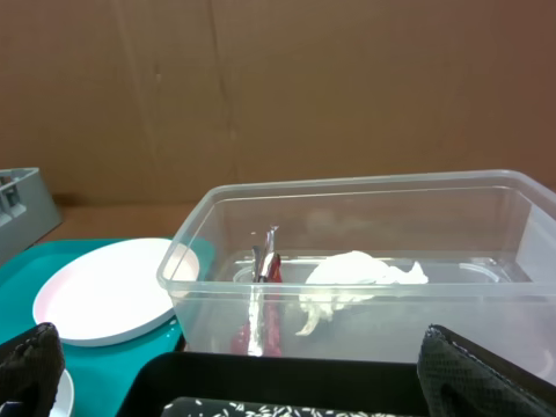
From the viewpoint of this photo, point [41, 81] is 602 millimeters away.
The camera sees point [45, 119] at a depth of 632 millimeters.
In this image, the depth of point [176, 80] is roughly 576 millimeters.
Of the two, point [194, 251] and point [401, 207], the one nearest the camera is point [194, 251].
